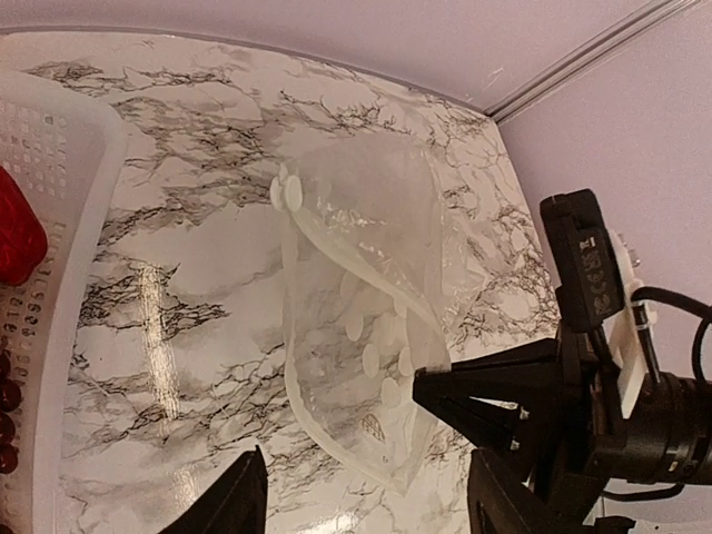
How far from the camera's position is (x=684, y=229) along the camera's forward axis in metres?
0.443

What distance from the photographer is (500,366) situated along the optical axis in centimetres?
17.7

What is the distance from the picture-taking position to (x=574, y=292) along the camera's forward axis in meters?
0.128

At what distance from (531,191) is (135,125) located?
2.177 ft

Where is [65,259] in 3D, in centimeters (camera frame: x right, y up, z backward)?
(-22.9, 1.1, -22.6)

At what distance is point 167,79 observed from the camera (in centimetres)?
31.6

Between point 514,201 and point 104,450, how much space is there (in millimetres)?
665

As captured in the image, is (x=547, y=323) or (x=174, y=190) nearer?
(x=174, y=190)

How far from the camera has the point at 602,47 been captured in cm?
48.7

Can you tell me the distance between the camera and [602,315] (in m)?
0.125

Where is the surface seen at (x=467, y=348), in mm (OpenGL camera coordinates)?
(128, -90, -440)

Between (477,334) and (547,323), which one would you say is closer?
(477,334)

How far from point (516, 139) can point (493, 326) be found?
0.422 meters

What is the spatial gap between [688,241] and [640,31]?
1.225 feet

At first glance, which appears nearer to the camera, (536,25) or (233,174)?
(233,174)

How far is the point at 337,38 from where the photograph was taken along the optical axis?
448mm

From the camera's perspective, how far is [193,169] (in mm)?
310
